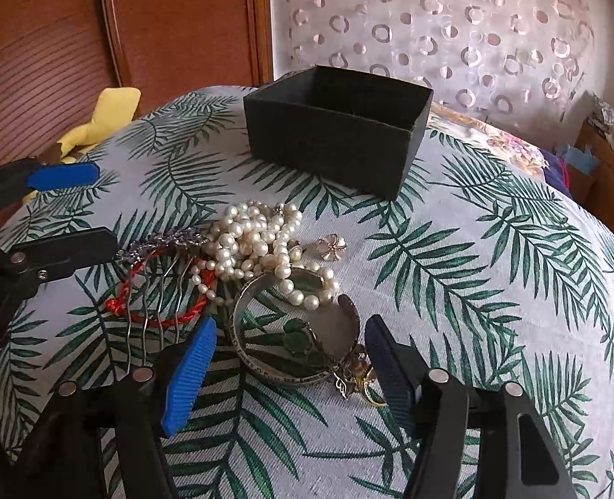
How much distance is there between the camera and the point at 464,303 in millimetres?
136

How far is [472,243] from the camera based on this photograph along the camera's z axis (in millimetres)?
165

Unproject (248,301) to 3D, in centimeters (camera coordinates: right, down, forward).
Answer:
(-3.0, 2.6, 13.7)

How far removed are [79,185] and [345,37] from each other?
2114 mm

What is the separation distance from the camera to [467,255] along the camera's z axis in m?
0.159

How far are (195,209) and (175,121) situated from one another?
0.650 ft

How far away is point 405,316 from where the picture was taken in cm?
13.3

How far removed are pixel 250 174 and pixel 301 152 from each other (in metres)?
0.045

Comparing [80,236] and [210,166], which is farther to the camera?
[210,166]

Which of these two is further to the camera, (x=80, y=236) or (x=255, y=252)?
(x=255, y=252)

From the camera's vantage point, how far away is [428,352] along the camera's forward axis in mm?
120

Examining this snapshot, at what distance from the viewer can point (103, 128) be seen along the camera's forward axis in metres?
0.452

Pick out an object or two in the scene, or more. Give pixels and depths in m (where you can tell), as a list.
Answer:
- open black box [336, 127]: 0.168 m
- flower earring [333, 246]: 0.153 m
- wooden headboard [156, 15]
- red cord [144, 302]
- metal bangle [292, 343]
- pearl necklace [260, 243]

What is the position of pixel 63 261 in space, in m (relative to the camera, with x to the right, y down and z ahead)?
(-0.100, 0.005, 0.081)

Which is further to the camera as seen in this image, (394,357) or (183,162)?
(183,162)

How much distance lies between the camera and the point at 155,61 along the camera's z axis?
0.680 metres

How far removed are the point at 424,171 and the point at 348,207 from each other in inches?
3.50

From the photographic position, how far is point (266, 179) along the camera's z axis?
0.677ft
